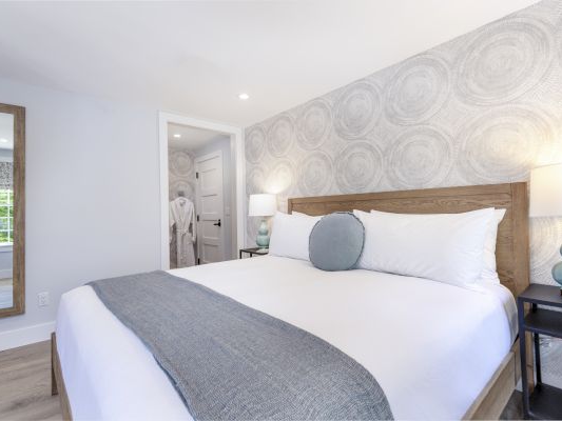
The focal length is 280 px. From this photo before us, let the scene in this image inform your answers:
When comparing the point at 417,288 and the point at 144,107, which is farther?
the point at 144,107

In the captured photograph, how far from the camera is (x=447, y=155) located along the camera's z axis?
6.72 feet

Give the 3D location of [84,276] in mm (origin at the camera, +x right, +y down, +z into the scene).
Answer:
(-1928, 647, 2737)

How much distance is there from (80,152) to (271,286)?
8.07 feet

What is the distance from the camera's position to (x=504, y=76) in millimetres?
1805

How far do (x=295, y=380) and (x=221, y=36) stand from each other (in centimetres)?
206

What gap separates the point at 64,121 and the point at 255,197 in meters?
2.03

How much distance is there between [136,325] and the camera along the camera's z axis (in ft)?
3.46

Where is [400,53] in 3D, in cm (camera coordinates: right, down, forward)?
(91, -120, 217)

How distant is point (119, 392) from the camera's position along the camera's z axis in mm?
708

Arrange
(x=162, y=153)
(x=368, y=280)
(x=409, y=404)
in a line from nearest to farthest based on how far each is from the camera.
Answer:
1. (x=409, y=404)
2. (x=368, y=280)
3. (x=162, y=153)

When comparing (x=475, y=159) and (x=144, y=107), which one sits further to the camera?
(x=144, y=107)

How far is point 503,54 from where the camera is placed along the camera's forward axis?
5.93 feet

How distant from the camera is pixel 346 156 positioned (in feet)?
8.89

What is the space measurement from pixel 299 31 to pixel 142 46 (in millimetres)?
1113

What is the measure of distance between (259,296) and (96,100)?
9.03 feet

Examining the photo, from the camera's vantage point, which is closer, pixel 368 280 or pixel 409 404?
pixel 409 404

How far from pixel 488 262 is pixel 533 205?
401 millimetres

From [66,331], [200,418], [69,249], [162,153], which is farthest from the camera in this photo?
[162,153]

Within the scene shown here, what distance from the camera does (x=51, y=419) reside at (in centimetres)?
152

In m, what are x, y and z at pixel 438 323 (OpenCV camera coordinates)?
(0.59, 0.43, 1.08)

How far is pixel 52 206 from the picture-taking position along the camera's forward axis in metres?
2.59

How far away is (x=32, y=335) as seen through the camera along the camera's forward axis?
8.14ft
